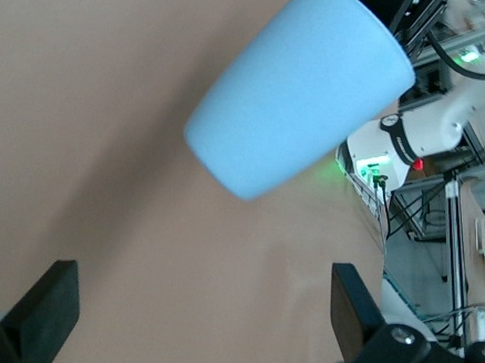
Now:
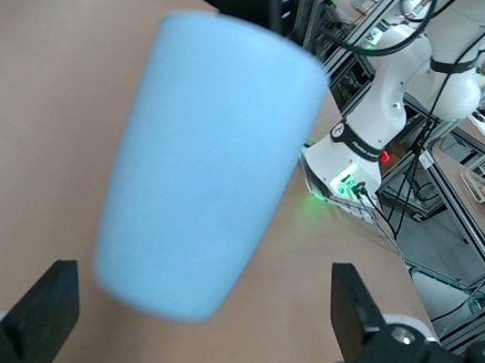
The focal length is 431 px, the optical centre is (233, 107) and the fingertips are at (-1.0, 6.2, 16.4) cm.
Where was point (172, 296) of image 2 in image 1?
[230, 174]
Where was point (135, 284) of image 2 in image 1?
[211, 154]
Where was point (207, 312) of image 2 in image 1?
[247, 196]
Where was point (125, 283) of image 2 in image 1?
[205, 150]
